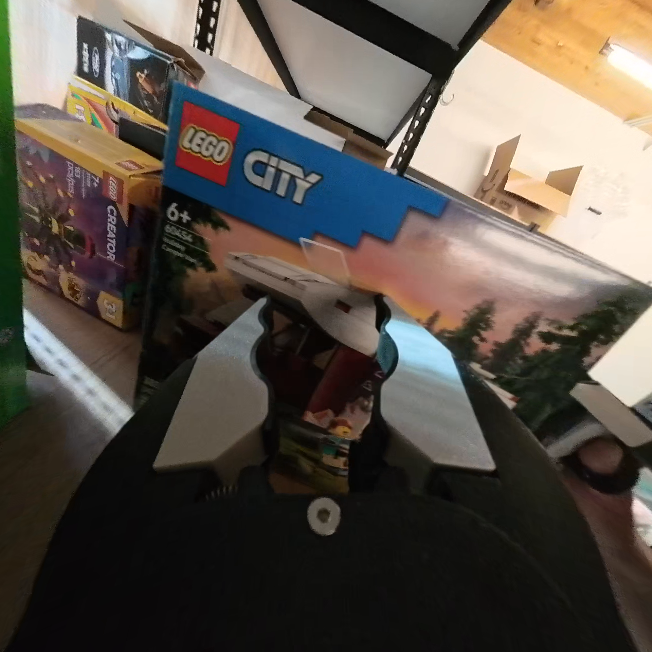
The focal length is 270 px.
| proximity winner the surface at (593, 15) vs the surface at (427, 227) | the surface at (427, 227) |
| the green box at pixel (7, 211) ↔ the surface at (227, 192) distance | 10.6 centimeters |
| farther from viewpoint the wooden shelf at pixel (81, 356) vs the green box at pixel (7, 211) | the wooden shelf |
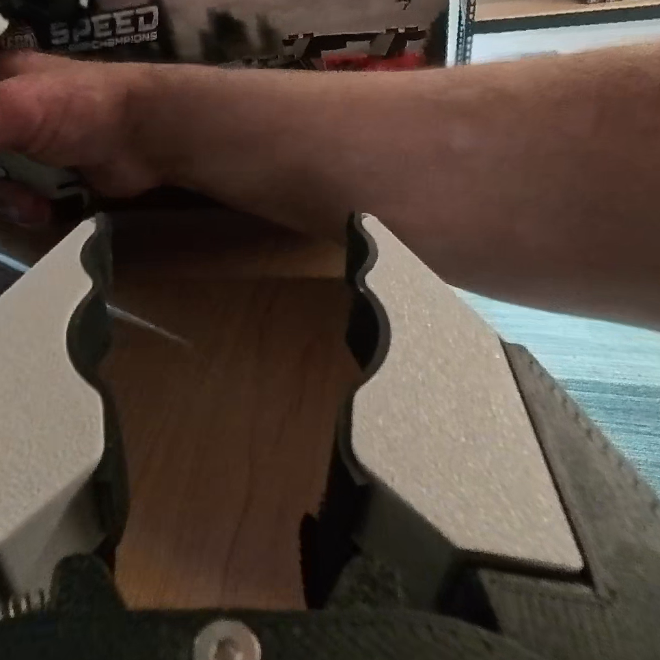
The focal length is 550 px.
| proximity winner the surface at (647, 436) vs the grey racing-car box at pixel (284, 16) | the grey racing-car box at pixel (284, 16) |
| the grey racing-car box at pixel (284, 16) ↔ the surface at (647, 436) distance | 165.4 centimeters |
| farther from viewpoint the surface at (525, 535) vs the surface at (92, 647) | the surface at (525, 535) |
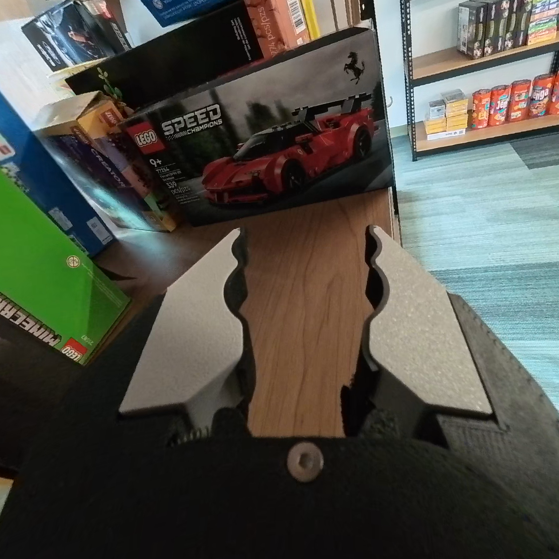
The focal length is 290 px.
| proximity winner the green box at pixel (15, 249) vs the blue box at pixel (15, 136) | the green box |
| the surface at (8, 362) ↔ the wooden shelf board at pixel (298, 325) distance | 17.1 centimeters |
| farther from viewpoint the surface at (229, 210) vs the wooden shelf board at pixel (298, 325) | the surface at (229, 210) |
